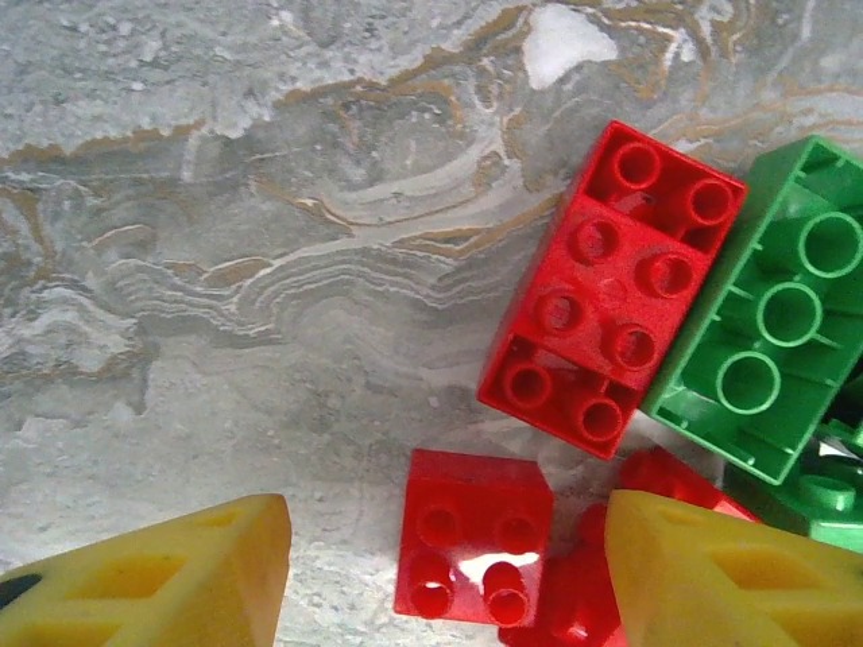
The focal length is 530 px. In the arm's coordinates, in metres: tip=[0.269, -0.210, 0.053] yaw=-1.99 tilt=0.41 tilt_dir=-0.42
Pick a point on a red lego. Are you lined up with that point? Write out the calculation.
Red lego: pixel (478, 511)
Going straight down, the gripper lands at: (445, 486)
Error right in the image ≈ 0.007 m
Error up in the image ≈ -0.006 m
Image right, in the arm's axes = (cos(yaw), sin(yaw)) = (cos(-1.99), sin(-1.99)) = (-0.407, -0.913)
Image up, in the arm's axes = (-sin(yaw), cos(yaw)) = (0.913, -0.407)
Move = error right · image right + error up · image up = 0.007 · (-0.407, -0.913) + (-0.006) · (0.913, -0.407) = (-0.008, -0.004) m
Target = tip + move = (0.269, -0.210) + (-0.008, -0.004) = (0.261, -0.214) m
Distance to move = √((-0.008)² + (-0.004)²) = 0.009 m
Lined up (within 0.02 m)? 0.009 < 0.02, so yes
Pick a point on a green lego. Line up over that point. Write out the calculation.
Green lego: pixel (769, 344)
Going straight down, the gripper lands at: (445, 486)
Error right in the image ≈ 0.070 m
Error up in the image ≈ 0.029 m
Image right, in the arm's axes = (cos(yaw), sin(yaw)) = (cos(-1.99), sin(-1.99)) = (-0.407, -0.913)
Image up, in the arm's axes = (-sin(yaw), cos(yaw)) = (0.913, -0.407)
Move = error right · image right + error up · image up = 0.070 · (-0.407, -0.913) + 0.029 · (0.913, -0.407) = (-0.002, -0.076) m
Target = tip + move = (0.269, -0.210) + (-0.002, -0.076) = (0.267, -0.286) m
Distance to move = √((-0.002)² + (-0.076)²) = 0.076 m
Lined up already (within 0.02 m)? 0.076 ≥ 0.02, so no
